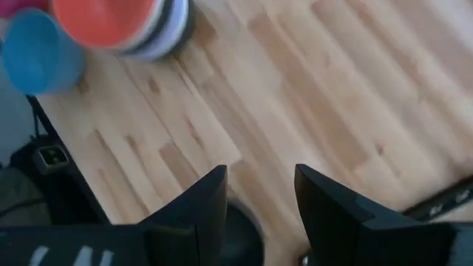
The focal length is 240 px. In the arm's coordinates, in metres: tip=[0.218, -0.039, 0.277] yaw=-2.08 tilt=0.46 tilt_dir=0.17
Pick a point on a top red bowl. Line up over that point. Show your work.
Top red bowl: at (109, 24)
Going straight down, the gripper lands at: (300, 143)
Gap right in the picture ≈ -0.224 m
Gap up in the picture ≈ 0.153 m
Picture right, in the arm's axes = (cos(yaw), sin(yaw)) = (cos(-2.08), sin(-2.08)) = (-0.487, -0.873)
Picture up, in the arm's axes = (-sin(yaw), cos(yaw)) = (0.873, -0.487)
Move = gap right · picture right + gap up · picture up = -0.224 · (-0.487, -0.873) + 0.153 · (0.873, -0.487) = (0.243, 0.121) m
Target = tip + move = (0.218, -0.039) + (0.243, 0.121) = (0.461, 0.082) m
Distance to move = √(0.243² + 0.121²) = 0.271 m
Lined up before the move (within 0.02 m)? 0.271 ≥ 0.02, so no
